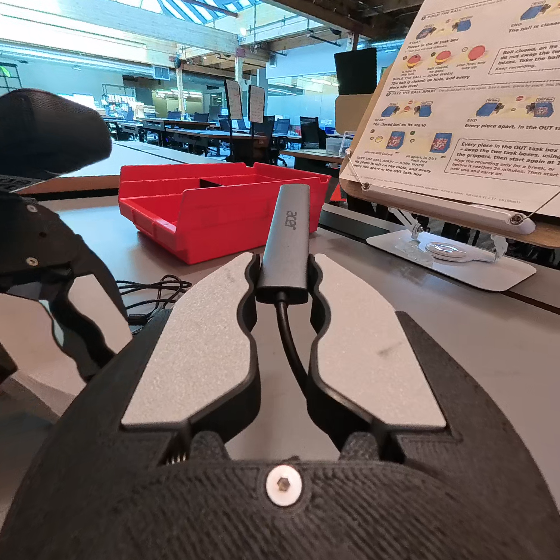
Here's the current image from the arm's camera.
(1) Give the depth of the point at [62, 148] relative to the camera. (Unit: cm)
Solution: 14 cm
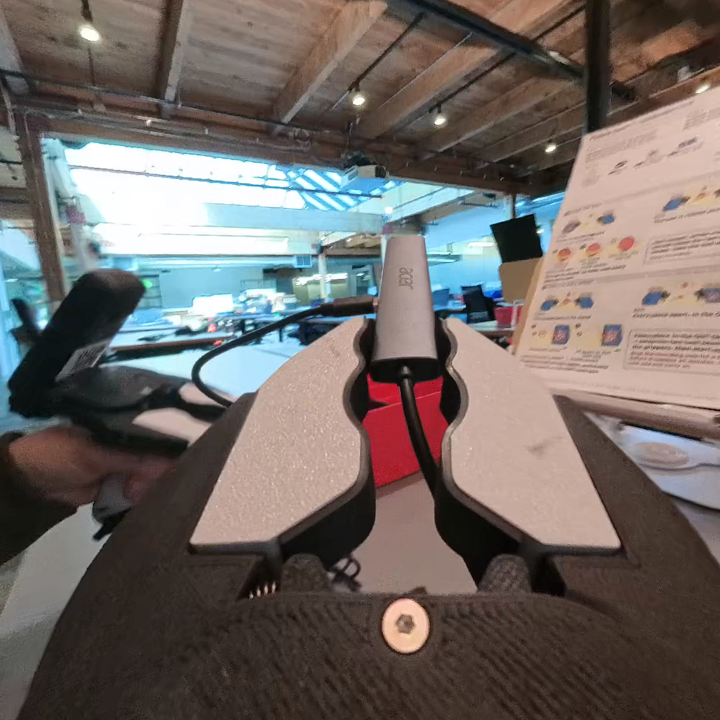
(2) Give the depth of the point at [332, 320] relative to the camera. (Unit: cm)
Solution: 410 cm
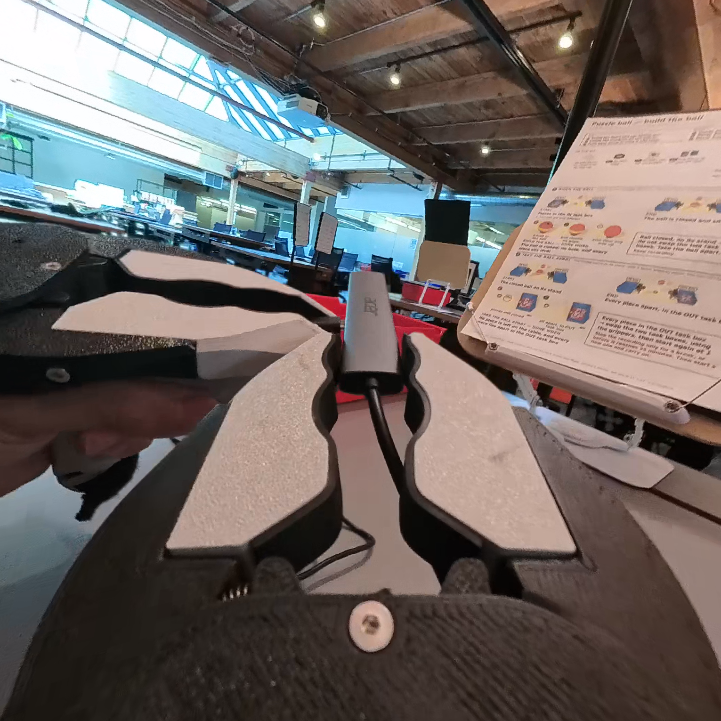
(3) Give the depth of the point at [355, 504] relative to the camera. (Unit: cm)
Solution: 28 cm
